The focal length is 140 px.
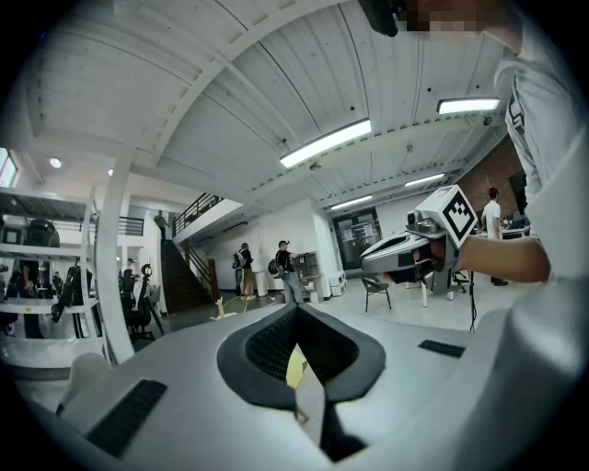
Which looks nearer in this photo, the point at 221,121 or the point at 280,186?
the point at 221,121

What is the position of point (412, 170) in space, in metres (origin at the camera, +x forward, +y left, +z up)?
(2.971, -3.292, 1.780)

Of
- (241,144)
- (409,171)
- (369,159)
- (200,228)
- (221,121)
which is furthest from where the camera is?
(200,228)

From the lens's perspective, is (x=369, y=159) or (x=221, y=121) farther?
(x=369, y=159)

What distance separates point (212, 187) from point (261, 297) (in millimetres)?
3035

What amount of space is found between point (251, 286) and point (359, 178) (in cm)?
417.2

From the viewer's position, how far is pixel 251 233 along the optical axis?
447.3 cm

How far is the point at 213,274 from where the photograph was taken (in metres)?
3.605

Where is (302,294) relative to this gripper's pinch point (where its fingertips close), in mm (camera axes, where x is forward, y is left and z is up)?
(3113, -182, -1427)

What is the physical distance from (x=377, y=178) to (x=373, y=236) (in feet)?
8.209

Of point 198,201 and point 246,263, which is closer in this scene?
point 246,263

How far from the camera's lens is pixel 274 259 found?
125.42 inches

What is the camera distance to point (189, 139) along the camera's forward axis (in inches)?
52.27

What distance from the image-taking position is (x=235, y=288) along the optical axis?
15.317ft

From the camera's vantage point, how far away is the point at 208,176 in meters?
2.111

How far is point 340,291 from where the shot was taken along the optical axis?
11.256 feet

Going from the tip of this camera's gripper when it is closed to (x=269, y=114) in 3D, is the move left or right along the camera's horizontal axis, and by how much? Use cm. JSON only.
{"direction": "left", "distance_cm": 30.6}

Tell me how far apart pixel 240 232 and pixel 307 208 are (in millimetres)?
2529

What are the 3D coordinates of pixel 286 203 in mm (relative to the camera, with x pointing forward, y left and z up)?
(4011, 230, 901)

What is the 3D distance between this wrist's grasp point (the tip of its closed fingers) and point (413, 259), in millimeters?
172

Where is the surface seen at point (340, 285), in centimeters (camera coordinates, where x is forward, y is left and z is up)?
(350.7, -125.0, -138.5)

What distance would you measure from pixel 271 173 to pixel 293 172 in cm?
40.8

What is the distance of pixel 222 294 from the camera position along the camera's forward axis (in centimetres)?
421.5

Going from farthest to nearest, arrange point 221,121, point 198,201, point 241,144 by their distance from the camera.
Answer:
point 198,201 → point 241,144 → point 221,121

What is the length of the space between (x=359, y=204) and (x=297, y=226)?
112.50 inches

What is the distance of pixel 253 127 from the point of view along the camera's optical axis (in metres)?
1.461

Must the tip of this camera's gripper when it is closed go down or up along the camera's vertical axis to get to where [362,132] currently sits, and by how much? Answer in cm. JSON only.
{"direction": "up", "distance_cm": 121.9}
